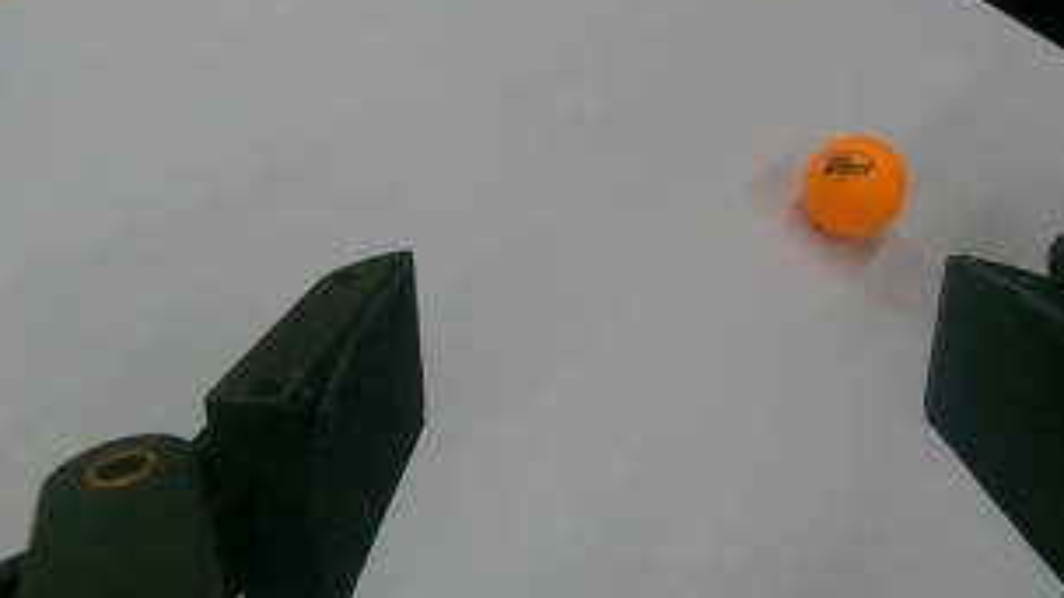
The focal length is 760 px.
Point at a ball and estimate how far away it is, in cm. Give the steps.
Location: (855, 187)
Opposite edges: (807, 165), (901, 212)
Span in the image = sqrt((901 - 807)**2 + (212 - 165)**2) = 105 px
True span ~ 4.0 cm
Distance = focal length * true span / span in the image = 760 * 4.0 / 105 = 29.0 cm
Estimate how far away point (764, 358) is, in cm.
27.2
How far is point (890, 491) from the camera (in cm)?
25.5
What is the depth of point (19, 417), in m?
0.203
